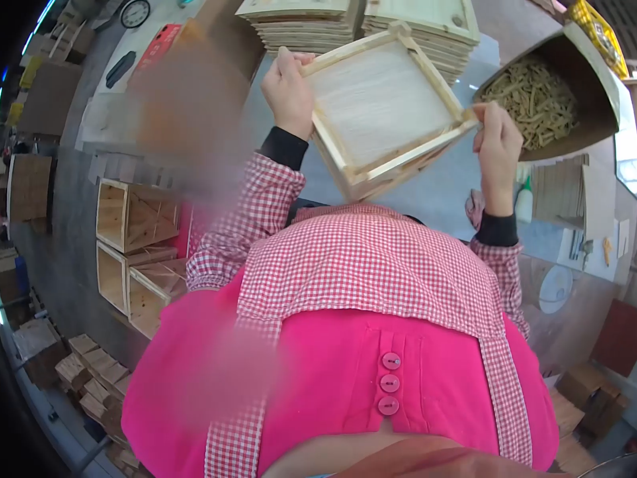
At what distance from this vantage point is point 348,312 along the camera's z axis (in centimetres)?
16.3

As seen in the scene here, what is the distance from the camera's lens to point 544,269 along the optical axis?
905mm

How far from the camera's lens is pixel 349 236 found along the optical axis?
20.9 cm

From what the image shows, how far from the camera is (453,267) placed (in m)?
0.197

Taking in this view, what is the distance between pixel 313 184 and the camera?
1.937ft

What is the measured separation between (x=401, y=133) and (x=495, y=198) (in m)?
0.156

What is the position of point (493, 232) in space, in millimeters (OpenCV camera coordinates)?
(236, -6, 270)

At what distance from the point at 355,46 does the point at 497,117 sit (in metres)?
0.227

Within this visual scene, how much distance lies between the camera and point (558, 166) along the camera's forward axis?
1.482 ft

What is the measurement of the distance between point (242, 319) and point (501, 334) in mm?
214

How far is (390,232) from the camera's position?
22.0 cm

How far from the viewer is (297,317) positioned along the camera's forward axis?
0.534 ft

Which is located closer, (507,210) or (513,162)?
(513,162)

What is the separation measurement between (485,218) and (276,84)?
34.0 centimetres

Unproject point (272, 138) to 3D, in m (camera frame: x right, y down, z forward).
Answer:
(-0.062, -0.129, 0.296)

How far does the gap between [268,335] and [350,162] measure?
0.236 m

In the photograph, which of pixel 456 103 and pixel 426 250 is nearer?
pixel 426 250

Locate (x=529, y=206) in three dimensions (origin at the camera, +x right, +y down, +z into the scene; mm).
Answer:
(637, -93, 537)

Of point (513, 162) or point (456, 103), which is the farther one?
point (456, 103)

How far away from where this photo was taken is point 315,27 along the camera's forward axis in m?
0.407

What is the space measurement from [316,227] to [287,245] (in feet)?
0.101
